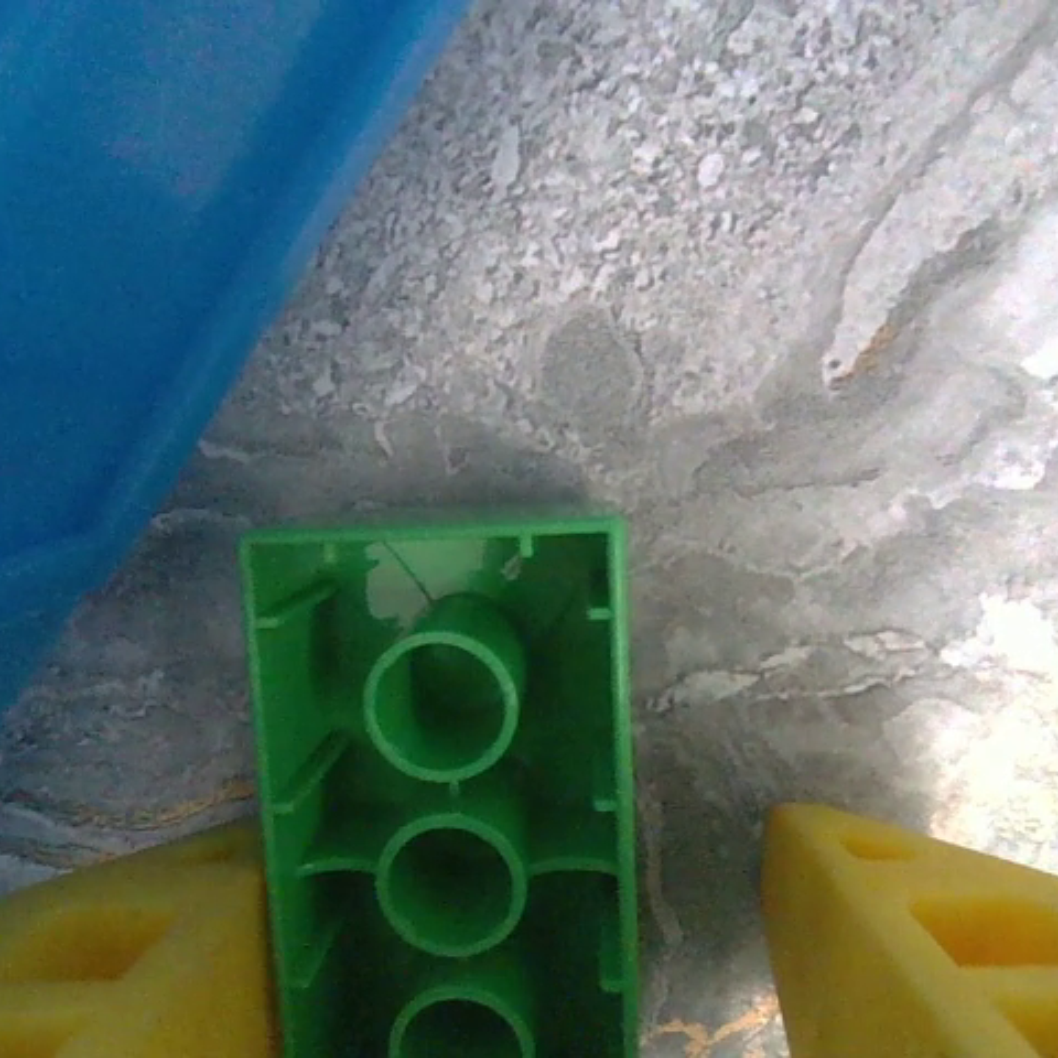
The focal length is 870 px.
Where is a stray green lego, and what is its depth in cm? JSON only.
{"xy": [441, 721], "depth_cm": 8.5}
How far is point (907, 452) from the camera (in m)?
0.088
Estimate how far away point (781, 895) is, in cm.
8.6
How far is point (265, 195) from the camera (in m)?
0.063
